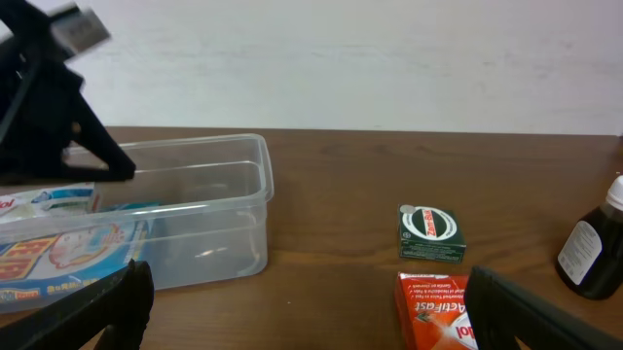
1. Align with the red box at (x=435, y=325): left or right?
right
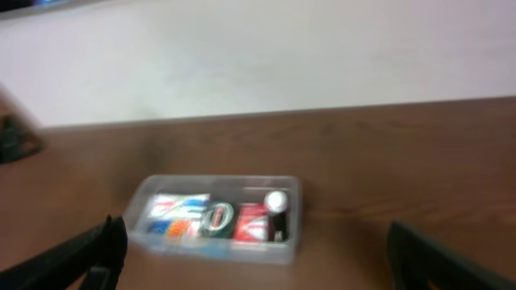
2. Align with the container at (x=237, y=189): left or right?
left
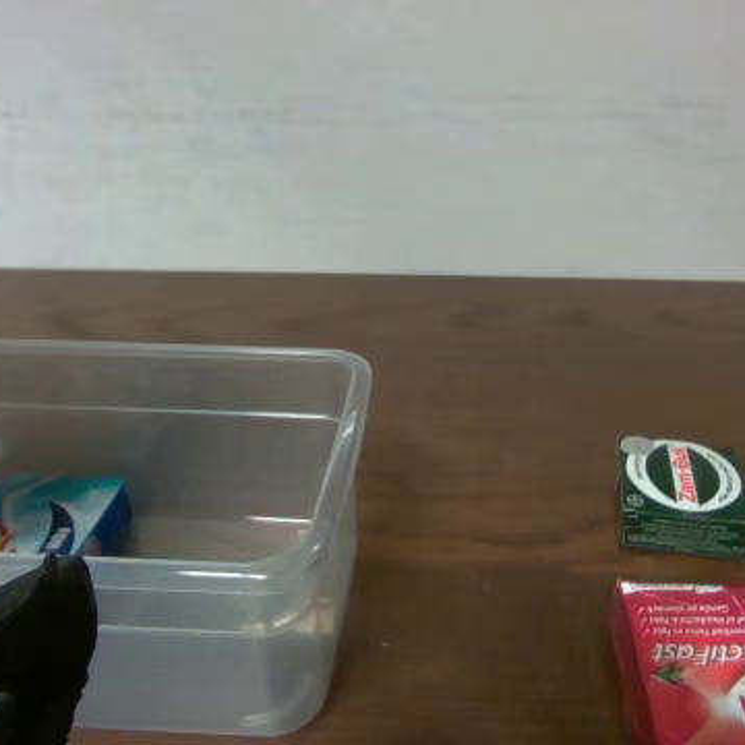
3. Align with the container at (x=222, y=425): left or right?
left
